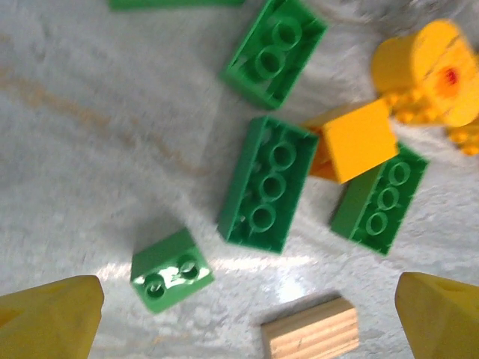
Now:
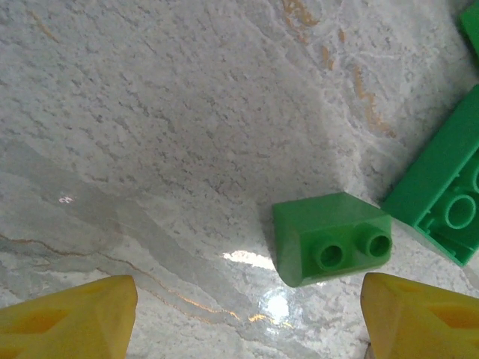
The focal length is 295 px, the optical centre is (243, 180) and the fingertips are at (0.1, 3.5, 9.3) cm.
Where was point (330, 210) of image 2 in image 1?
[163, 251]
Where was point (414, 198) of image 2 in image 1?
[227, 219]
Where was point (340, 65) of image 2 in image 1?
[142, 141]
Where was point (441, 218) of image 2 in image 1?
[249, 227]
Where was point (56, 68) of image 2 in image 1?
out of view
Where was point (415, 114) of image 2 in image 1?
[218, 152]
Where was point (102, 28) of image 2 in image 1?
out of view
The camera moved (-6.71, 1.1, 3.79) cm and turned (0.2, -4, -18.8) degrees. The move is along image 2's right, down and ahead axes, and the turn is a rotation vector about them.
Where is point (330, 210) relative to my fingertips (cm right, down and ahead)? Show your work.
Match in image 1: (163, 251)
Lens distortion: small
With the camera's turn undone = (163, 251) rotated by (-0.2, 4, 18.8) degrees = (166, 225)
Disparity in x = 166 - 330 = -164 px
Pixels from centre = 166 - 243 = -77 px
Depth = (focal length × move right - pixels from centre × move ahead) / disparity = (295 × (-6.71) - (-77) × 3.79) / (-164) = (-1979.45 - (-291.83)) / (-164) = -1687.62 / (-164) = 10.3 cm
Right of the camera = (x - centre x) × depth / focal length = (330 - 243) × 10.3 / 295 = 3.0 cm
Down from the camera = (y - centre y) × depth / focal length = (210 - 180) × 10.3 / 295 = 1.0 cm
Offset = (right, down, depth) - fingertips = (3.0, 1.0, 10.3) - (0.1, 3.5, 9.3) = (2.9, -2.5, 1.0) cm
Would closing now pinch that exact spot? no
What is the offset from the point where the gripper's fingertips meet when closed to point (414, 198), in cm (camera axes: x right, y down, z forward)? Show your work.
Match in image 1: (227, 219)
Lens distortion: small
With the camera's turn undone = (227, 219) rotated by (-0.2, 4, 18.8) degrees = (235, 216)
Disparity in x = 235 - 414 = -179 px
Pixels from centre = 235 - 243 = -8 px
Depth = (focal length × move right - pixels from centre × move ahead) / disparity = (295 × (-6.71) - (-8) × 3.79) / (-179) = (-1979.45 - (-30.32)) / (-179) = -1949.13 / (-179) = 10.9 cm
Right of the camera = (x - centre x) × depth / focal length = (414 - 243) × 10.9 / 295 = 6.3 cm
Down from the camera = (y - centre y) × depth / focal length = (198 - 180) × 10.9 / 295 = 0.7 cm
Offset = (right, down, depth) - fingertips = (6.3, 0.7, 10.9) - (0.1, 3.5, 9.3) = (6.2, -2.8, 1.6) cm
Would closing now pinch that exact spot? no
